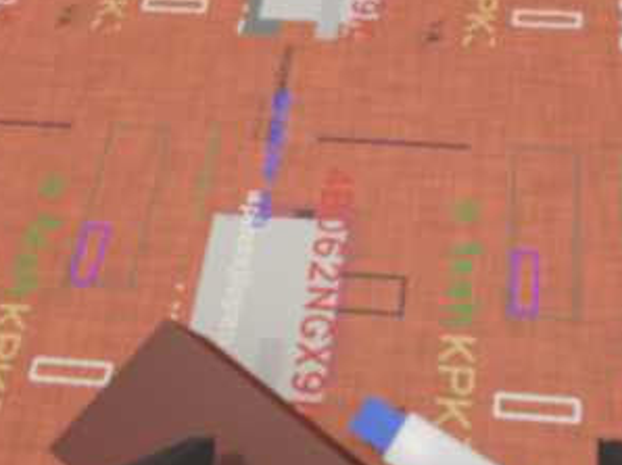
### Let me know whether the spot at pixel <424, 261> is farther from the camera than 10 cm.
Yes

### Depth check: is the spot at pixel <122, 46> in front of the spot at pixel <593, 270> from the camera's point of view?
No

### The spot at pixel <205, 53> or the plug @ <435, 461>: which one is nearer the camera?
plug @ <435, 461>

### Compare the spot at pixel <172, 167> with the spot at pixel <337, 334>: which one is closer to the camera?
spot at pixel <337, 334>

